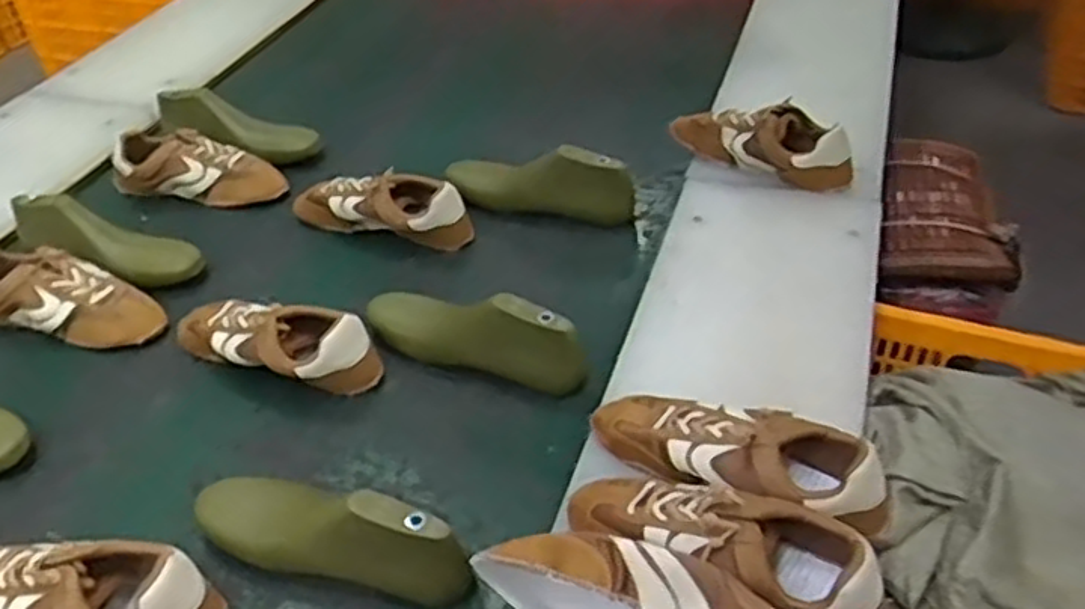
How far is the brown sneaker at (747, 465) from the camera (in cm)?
77.8
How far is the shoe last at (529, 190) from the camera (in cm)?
120.0
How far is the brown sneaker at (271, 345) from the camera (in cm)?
98.0
